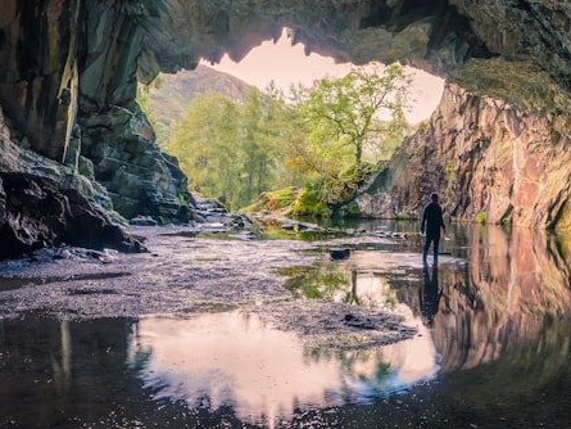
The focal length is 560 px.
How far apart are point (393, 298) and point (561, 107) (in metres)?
26.2

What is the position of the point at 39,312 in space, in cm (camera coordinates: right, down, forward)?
(-270, 111, 697)

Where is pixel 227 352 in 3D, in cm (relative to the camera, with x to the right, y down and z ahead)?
(-47, 122, 512)

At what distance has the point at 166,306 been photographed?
7364mm

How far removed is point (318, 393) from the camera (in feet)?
13.0

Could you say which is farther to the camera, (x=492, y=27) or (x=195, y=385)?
(x=492, y=27)

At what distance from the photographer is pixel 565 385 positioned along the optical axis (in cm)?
393

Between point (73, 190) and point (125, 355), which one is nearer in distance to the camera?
point (125, 355)

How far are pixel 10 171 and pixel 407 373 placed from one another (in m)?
12.0

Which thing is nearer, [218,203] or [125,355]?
[125,355]

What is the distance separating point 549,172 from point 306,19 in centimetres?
1962

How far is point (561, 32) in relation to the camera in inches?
776

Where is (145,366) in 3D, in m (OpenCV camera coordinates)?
(-1.07, 1.22, 4.77)

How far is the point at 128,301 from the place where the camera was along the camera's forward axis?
7.71 meters

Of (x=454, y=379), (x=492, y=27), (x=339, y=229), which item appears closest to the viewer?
(x=454, y=379)

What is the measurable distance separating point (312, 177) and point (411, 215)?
1149 cm

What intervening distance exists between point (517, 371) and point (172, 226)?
23.6 meters

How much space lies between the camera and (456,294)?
826 centimetres

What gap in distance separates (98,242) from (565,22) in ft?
55.1

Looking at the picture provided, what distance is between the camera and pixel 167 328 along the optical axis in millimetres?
6144

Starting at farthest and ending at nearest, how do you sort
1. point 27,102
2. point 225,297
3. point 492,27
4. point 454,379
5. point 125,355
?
point 492,27 → point 27,102 → point 225,297 → point 125,355 → point 454,379

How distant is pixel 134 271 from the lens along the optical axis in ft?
35.3

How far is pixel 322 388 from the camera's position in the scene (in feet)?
13.4
